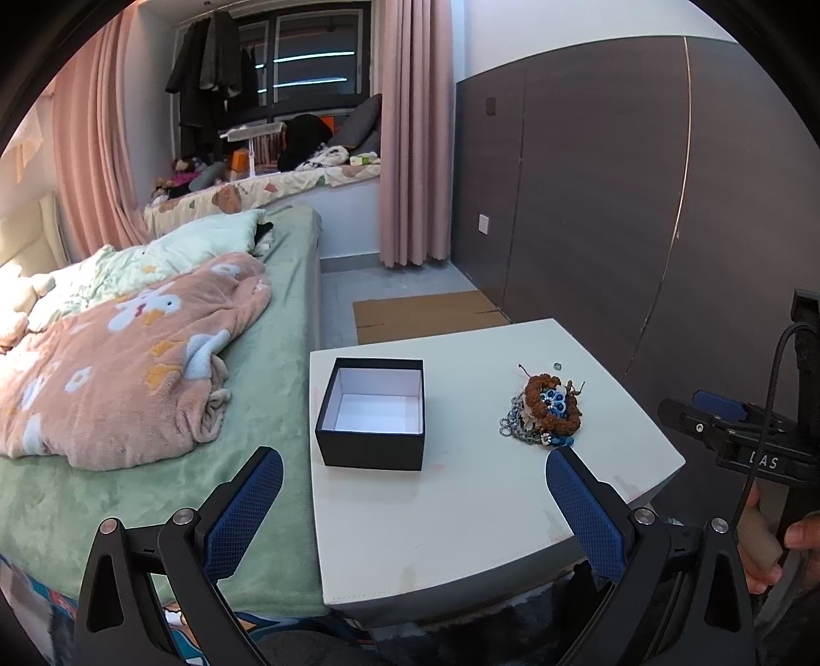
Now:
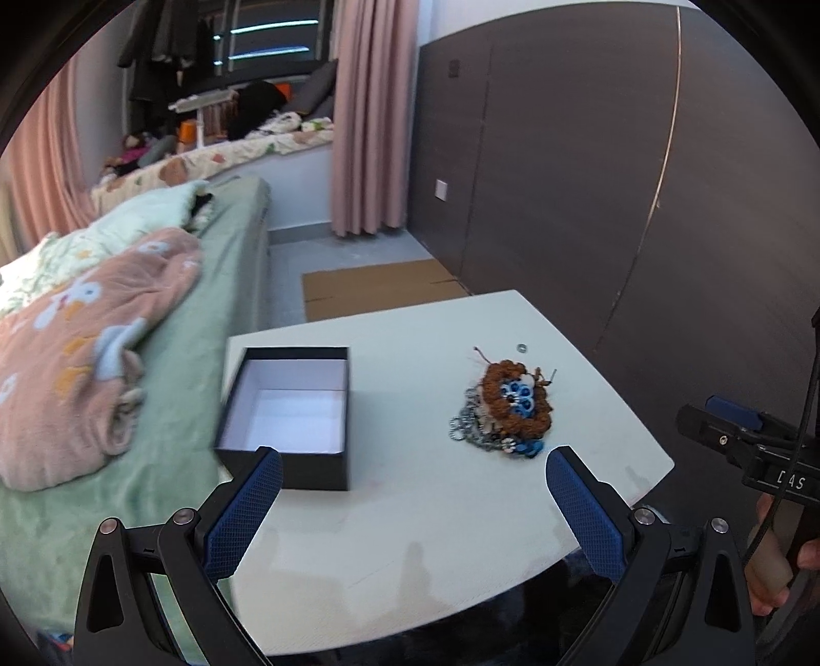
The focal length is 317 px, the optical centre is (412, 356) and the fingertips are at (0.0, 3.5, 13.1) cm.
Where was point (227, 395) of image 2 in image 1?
[324, 394]
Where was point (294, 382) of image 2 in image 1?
[373, 388]
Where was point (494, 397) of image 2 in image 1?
[534, 400]
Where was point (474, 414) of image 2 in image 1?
[519, 416]
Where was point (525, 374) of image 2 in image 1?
[559, 385]
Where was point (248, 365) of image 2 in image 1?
[337, 372]
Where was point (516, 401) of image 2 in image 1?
[552, 404]
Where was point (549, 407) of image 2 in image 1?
[578, 412]
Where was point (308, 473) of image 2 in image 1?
[391, 453]
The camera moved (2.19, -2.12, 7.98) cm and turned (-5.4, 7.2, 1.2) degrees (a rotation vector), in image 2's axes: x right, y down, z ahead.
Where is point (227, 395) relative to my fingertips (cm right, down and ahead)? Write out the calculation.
In image 1: (324, 394)
Lens distortion: too large to triangulate
Estimated depth ≈ 23.0 cm
Right of the camera ≈ -15.4 cm
Down from the camera ≈ 3.2 cm
Offset = (right, down, depth) − fingertips = (-15.4, 3.2, 23.0) − (0.0, 3.5, 13.1) = (-15.4, -0.3, 9.9) cm
Between the fingers? no
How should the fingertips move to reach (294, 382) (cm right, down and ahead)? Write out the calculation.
In image 1: (373, 388)
Lens distortion: too large to triangulate
Estimated depth ≈ 30.4 cm
Right of the camera ≈ -12.0 cm
Down from the camera ≈ 2.7 cm
Offset = (right, down, depth) − fingertips = (-12.0, 2.7, 30.4) − (0.0, 3.5, 13.1) = (-12.0, -0.8, 17.3) cm
Between the fingers? no
